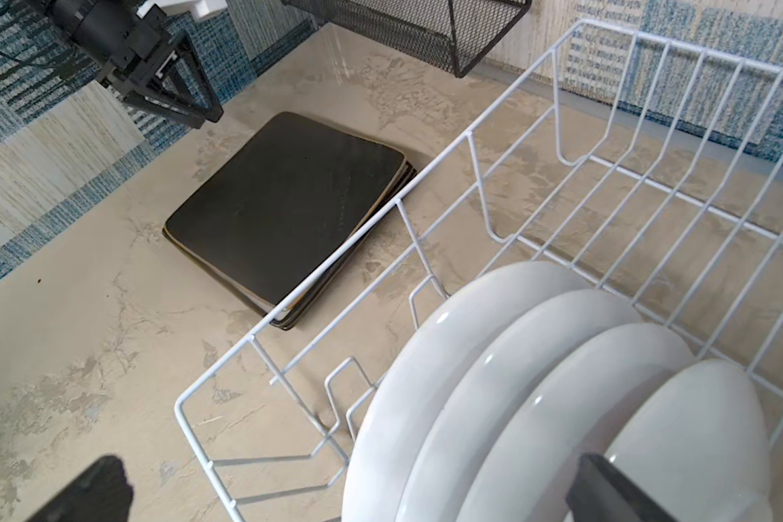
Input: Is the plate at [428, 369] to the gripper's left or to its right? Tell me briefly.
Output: Right, judging by the image.
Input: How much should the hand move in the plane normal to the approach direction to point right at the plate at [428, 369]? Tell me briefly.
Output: Go 1.4 inches to the right and 2.0 inches down.
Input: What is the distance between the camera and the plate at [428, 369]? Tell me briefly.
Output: Roughly 7.6 inches.
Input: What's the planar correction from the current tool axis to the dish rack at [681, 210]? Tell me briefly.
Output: It's 11.8 inches to the right and 3.3 inches down.
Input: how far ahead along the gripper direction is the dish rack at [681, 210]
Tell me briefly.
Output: Still 12.0 inches.
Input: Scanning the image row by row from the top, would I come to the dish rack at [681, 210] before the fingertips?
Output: Yes.
